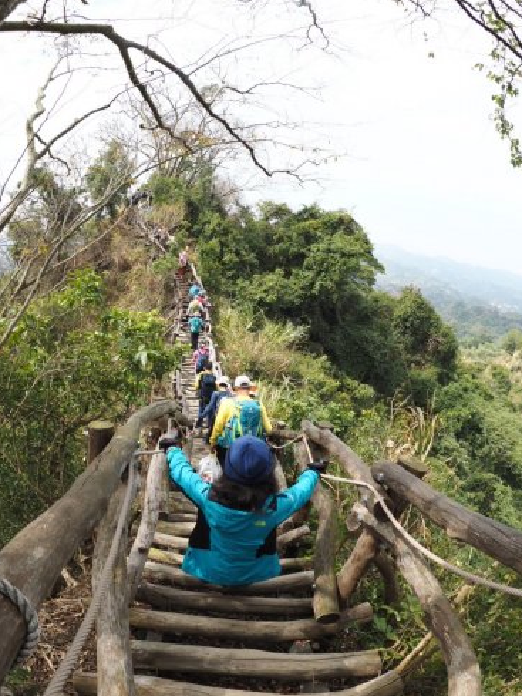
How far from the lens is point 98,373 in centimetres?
521

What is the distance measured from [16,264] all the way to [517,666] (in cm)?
397

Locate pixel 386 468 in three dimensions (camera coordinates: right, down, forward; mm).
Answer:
(759, 735, 3428)

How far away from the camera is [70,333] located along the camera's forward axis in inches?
208

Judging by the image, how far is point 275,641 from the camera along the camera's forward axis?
10.7 ft

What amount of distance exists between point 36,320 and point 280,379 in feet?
27.0

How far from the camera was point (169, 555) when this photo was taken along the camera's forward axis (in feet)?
13.3

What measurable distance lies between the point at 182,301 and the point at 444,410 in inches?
403

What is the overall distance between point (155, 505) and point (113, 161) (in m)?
4.76

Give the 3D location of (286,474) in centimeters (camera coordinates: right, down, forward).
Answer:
(30, 150, 663)

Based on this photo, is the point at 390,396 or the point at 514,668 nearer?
the point at 514,668

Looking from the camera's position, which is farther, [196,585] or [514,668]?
[196,585]

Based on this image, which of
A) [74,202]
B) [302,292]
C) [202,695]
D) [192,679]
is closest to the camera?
[202,695]

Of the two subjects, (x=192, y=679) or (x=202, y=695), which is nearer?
(x=202, y=695)

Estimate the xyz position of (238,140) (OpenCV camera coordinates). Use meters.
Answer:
(-0.23, -2.05, 5.71)

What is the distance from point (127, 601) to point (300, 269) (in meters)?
17.5

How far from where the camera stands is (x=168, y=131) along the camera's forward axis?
6.06 metres

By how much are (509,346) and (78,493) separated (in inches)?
2978

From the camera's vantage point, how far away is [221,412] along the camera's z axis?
5.22 meters

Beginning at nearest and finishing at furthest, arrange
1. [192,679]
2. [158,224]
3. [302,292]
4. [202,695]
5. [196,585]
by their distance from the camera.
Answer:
[202,695] → [192,679] → [196,585] → [302,292] → [158,224]

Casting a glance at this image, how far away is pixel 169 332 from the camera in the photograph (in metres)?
15.8

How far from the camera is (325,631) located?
10.9 ft

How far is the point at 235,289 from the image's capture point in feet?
63.4
